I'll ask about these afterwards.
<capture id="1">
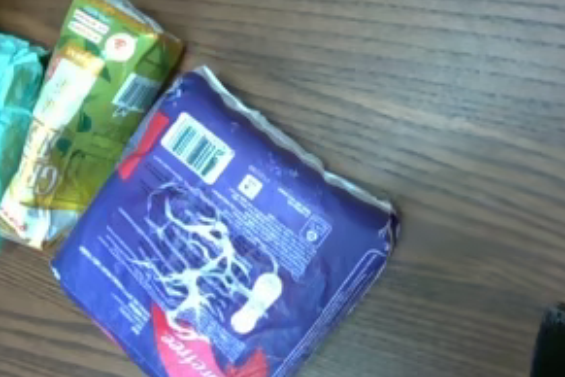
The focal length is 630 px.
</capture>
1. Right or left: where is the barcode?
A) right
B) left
B
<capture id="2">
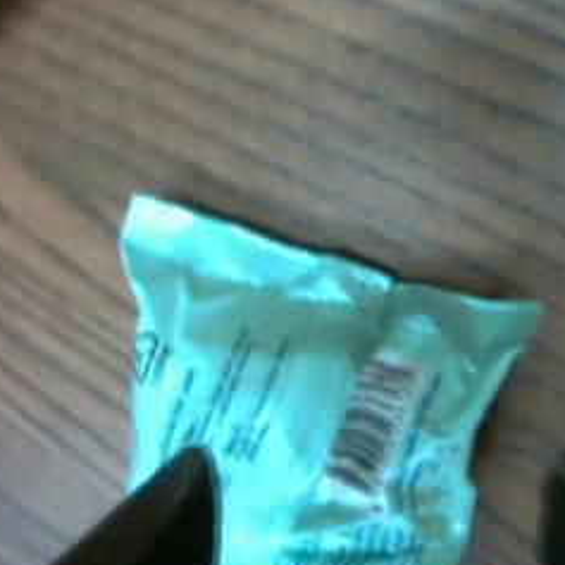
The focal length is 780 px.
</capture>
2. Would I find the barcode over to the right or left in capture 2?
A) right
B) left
A
